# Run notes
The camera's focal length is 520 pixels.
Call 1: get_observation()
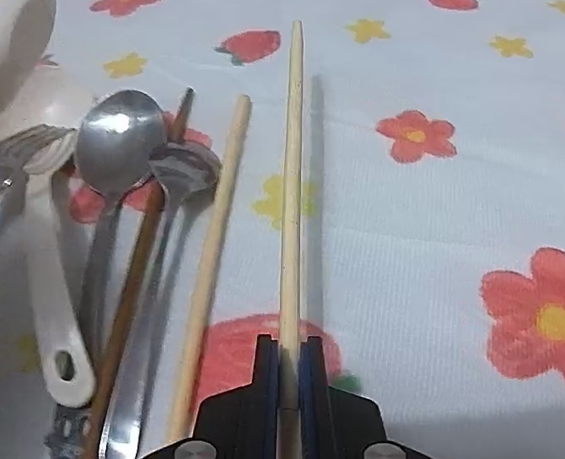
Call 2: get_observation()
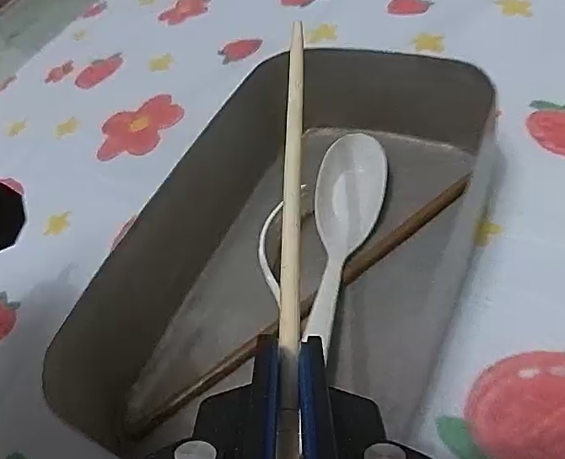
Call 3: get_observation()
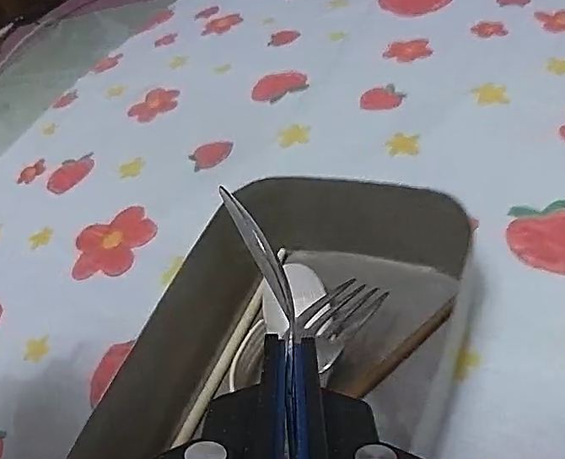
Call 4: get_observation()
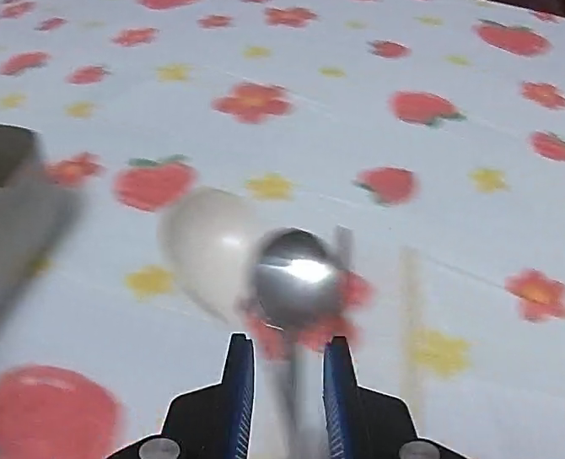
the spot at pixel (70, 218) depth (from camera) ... 29.4 centimetres.
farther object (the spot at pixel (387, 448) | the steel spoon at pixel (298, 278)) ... The steel spoon at pixel (298, 278).
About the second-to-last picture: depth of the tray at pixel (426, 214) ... 23.0 centimetres.
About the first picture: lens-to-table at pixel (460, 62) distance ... 24.9 centimetres.
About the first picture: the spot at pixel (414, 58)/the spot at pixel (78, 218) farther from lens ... The spot at pixel (414, 58).
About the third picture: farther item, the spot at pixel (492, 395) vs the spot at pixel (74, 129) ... The spot at pixel (74, 129).
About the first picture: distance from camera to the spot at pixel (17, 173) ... 20.3 centimetres.
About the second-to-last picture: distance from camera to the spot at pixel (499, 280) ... 24.4 centimetres.
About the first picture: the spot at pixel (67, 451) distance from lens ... 14.0 centimetres.
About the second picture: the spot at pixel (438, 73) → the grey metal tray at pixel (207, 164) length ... 11.6 centimetres.
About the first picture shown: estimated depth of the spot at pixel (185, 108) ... 23.9 centimetres.
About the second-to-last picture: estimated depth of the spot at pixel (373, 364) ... 23.0 centimetres.
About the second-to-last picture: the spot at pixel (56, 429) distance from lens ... 25.1 centimetres.
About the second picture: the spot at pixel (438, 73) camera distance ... 22.9 centimetres.
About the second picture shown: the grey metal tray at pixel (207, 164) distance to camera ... 23.8 centimetres.
